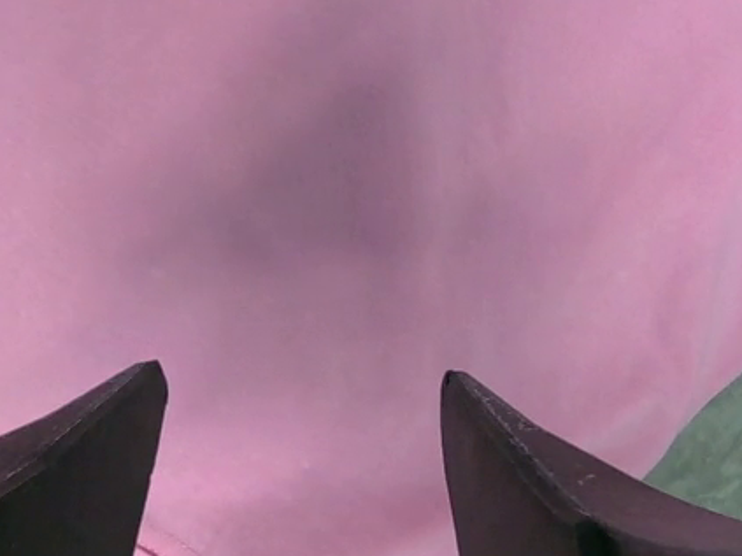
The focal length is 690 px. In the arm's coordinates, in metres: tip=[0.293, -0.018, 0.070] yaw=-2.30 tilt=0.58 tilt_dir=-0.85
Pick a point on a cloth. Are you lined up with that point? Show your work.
Cloth: at (332, 141)
Going straight down, the gripper lands at: (294, 303)
Gap right in the image ≈ 0.010 m
Gap up in the image ≈ 0.047 m
Image right, in the arm's axes = (cos(yaw), sin(yaw)) = (cos(-2.30), sin(-2.30)) = (-0.666, -0.746)
Image up, in the arm's axes = (-sin(yaw), cos(yaw)) = (0.746, -0.666)
Move = gap right × image right + gap up × image up = 0.010 × (-0.666, -0.746) + 0.047 × (0.746, -0.666) = (0.028, -0.039) m
Target = tip + move = (0.293, -0.018) + (0.028, -0.039) = (0.321, -0.057) m
Distance to move = √(0.028² + (-0.039)²) = 0.048 m
Lined up (within 0.02 m)? 0.048 ≥ 0.02, so no
